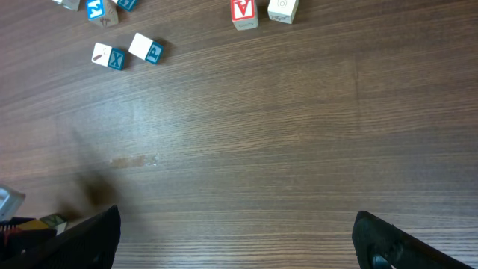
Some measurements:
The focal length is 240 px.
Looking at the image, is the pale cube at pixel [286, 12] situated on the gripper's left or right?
Right, as far as I can tell.
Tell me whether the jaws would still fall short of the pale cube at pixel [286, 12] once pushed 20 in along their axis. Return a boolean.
false
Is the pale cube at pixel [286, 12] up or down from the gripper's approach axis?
Go up.
